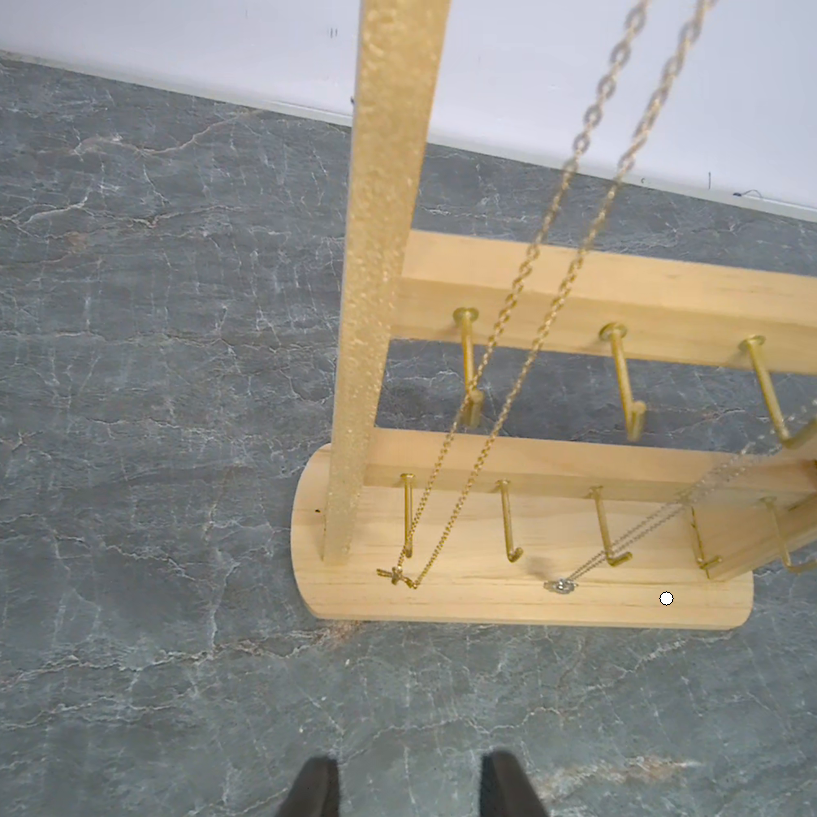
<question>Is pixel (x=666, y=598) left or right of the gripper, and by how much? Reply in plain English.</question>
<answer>143 millimetres to the right to line up with pixel (x=666, y=598).</answer>
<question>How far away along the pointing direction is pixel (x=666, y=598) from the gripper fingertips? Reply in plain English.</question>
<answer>About 171 millimetres along the axis.</answer>
